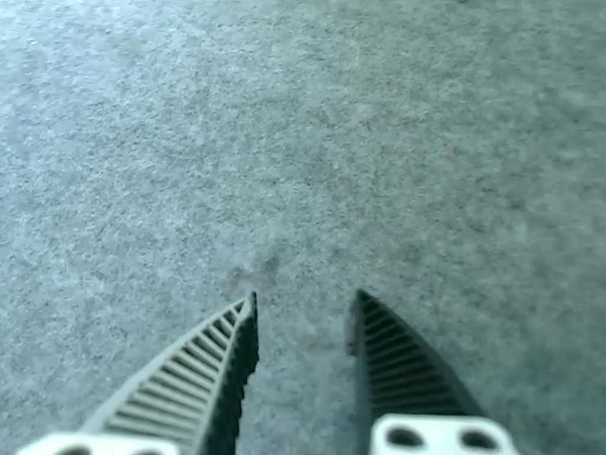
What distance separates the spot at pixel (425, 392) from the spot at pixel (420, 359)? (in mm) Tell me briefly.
Best guess: 11 mm.

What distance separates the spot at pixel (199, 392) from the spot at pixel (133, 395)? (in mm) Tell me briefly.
Best guess: 13 mm.

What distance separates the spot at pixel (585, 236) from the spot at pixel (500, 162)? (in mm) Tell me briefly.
Best guess: 40 mm.

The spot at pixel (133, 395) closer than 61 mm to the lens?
no

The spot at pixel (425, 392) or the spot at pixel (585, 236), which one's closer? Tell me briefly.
The spot at pixel (425, 392) is closest.

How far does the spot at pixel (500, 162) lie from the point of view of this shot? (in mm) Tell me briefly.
172 mm or so.

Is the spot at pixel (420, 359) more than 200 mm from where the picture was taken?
no

